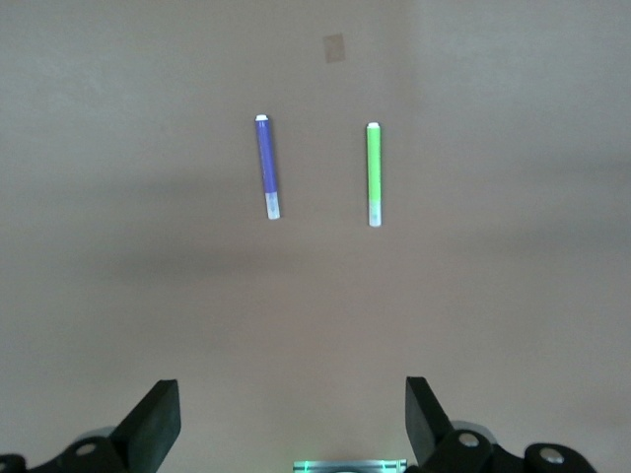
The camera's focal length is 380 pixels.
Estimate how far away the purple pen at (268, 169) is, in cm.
48.4
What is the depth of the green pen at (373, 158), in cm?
48.5
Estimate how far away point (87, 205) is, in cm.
51.5
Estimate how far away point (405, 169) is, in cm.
49.3
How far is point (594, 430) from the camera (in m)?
0.618
